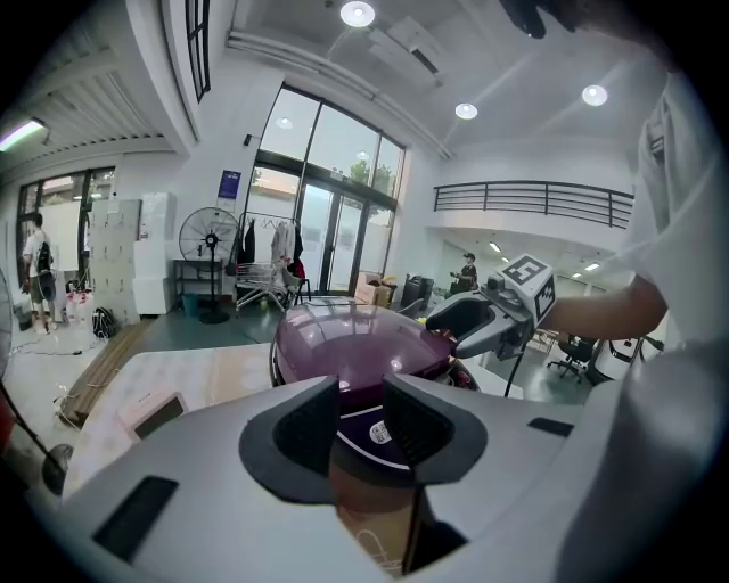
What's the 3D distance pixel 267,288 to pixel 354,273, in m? Roughly 2.25 m.
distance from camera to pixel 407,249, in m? Roughly 4.72 m.
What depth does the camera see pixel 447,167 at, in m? Roughly 4.38 m.
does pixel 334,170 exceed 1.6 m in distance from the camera Yes.
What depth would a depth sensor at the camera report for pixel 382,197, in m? Roughly 4.08 m.
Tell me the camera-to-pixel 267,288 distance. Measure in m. Roughly 2.39 m.
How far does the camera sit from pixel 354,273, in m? Roughly 4.21 m.
